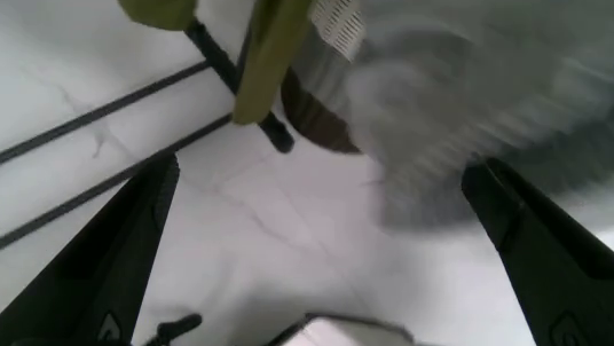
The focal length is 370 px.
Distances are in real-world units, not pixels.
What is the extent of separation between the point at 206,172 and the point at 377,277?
444mm

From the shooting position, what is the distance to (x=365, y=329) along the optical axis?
0.534m

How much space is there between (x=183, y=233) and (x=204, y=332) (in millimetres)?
193

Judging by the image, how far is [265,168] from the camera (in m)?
0.842

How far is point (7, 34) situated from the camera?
759mm

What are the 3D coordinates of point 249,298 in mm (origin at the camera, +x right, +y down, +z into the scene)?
(-115, 250, 734)

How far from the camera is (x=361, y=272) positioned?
835 millimetres

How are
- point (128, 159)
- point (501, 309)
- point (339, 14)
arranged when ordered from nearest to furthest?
point (339, 14) → point (128, 159) → point (501, 309)

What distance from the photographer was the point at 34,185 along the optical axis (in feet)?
2.214

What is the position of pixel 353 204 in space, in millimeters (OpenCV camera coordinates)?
(108, 75, 888)

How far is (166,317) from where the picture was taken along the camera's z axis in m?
0.675

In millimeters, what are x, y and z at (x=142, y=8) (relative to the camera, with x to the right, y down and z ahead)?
(-182, -182, 404)

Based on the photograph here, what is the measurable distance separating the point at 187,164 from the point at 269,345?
1.397 ft

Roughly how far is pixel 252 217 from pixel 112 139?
0.332m

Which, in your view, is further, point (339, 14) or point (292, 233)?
point (292, 233)

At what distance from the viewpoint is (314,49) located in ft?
2.113

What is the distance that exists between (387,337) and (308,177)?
419 millimetres

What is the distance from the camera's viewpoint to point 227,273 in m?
0.737

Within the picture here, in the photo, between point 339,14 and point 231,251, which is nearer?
point 339,14

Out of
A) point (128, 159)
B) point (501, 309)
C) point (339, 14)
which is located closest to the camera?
point (339, 14)

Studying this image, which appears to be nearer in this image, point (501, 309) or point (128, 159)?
point (128, 159)

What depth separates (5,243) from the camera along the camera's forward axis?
626 millimetres

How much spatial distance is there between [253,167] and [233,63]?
0.269 m
